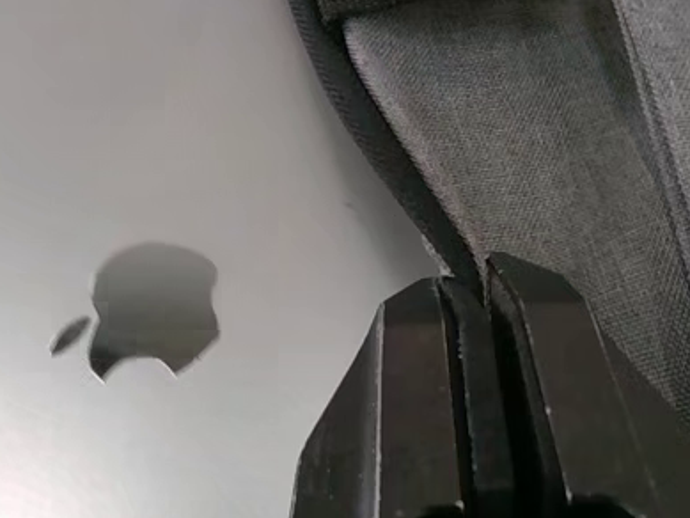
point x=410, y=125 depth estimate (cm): 10.7
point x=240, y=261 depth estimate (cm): 11.3
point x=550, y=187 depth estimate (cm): 10.5
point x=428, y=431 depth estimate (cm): 6.0
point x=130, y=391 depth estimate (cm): 10.5
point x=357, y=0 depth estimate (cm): 11.3
